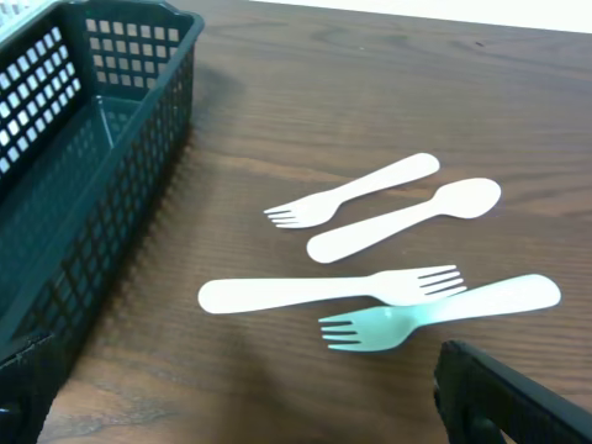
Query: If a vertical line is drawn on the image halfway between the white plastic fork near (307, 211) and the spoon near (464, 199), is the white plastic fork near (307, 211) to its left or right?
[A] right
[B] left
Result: B
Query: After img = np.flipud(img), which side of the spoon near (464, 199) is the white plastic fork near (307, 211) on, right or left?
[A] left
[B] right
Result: A
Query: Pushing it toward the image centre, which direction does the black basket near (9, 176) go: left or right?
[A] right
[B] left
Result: A
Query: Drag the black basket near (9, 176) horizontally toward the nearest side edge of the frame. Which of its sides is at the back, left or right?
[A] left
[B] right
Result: B
